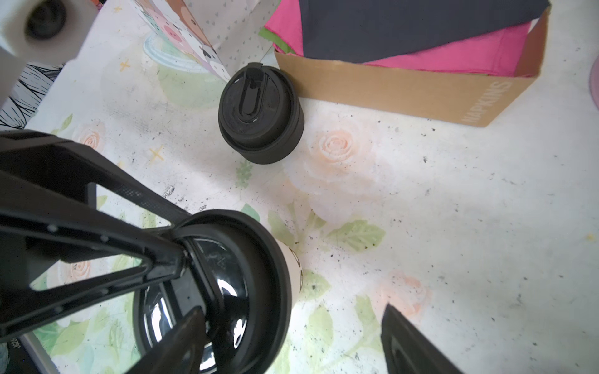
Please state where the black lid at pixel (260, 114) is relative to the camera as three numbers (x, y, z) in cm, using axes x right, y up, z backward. [-3.2, 7.2, -20.1]
